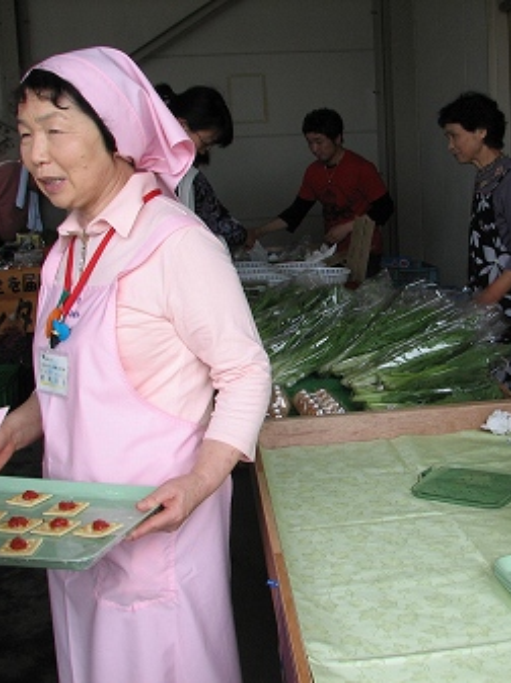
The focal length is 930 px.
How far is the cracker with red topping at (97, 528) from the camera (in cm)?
156.2
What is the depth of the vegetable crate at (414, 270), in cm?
555.1
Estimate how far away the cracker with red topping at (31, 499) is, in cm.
176.7
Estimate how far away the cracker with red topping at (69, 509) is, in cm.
168.8
